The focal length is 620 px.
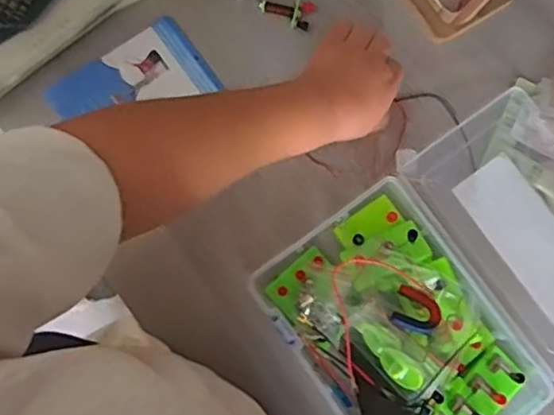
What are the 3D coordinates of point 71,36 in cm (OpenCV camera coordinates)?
(-19.3, -16.3, 58.7)

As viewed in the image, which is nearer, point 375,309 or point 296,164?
point 375,309

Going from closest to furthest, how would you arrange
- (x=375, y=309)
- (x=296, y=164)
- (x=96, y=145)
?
(x=96, y=145)
(x=375, y=309)
(x=296, y=164)

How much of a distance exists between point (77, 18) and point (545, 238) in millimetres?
484

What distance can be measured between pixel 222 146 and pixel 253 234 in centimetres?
17.2

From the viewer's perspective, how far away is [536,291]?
0.552m

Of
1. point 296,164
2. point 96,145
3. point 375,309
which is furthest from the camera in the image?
point 296,164

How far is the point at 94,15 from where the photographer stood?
1.925 ft

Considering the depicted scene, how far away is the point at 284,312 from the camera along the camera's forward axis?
1.790 feet

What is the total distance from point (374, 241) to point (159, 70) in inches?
10.31

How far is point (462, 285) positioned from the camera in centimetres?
53.4

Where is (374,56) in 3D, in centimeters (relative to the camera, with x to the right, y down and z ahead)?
(8.8, -13.6, 54.0)

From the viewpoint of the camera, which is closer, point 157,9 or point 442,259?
point 442,259

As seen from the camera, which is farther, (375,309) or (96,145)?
(375,309)

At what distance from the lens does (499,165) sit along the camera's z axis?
57.0cm

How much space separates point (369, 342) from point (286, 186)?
0.509 feet

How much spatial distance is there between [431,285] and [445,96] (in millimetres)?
190

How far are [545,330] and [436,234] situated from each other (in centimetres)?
12.5

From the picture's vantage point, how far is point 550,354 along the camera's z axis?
21.06 inches

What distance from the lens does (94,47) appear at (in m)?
0.603

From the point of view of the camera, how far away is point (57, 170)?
339mm

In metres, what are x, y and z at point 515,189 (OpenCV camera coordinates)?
(0.224, -0.018, 0.568)

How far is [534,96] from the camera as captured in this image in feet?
1.907
